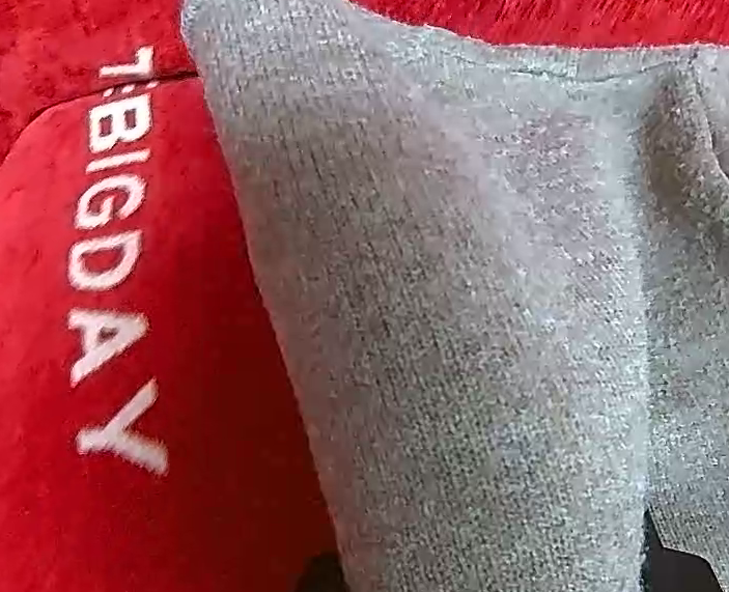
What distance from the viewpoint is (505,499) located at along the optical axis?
8.5 cm

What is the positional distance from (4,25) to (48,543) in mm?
237

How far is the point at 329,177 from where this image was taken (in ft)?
0.346

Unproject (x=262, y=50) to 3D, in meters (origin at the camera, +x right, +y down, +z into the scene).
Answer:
(-0.021, -0.047, 0.117)

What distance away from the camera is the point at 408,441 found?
0.090m

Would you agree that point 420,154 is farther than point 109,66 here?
No

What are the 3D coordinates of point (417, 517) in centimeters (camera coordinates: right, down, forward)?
(0.7, 3.1, 8.6)

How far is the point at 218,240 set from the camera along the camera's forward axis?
0.259 meters

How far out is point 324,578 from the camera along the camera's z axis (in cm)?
9.5

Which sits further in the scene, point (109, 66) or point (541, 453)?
point (109, 66)

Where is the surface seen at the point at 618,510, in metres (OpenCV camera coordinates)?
(0.037, 0.032, 0.087)

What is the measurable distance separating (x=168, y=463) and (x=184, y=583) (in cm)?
4.1

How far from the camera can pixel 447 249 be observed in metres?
0.099

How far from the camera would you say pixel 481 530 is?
0.084 meters

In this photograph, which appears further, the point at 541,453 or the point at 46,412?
the point at 46,412

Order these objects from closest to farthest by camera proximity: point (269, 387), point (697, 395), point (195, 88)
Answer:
point (697, 395) < point (269, 387) < point (195, 88)

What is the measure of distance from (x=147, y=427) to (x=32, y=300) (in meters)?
0.088

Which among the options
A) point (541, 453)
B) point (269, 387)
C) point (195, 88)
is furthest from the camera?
point (195, 88)

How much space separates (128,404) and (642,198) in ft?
0.610

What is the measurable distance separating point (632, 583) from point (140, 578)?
0.534 ft

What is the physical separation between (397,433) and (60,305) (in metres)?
0.208

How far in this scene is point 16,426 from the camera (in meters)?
0.221

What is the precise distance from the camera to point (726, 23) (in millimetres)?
281
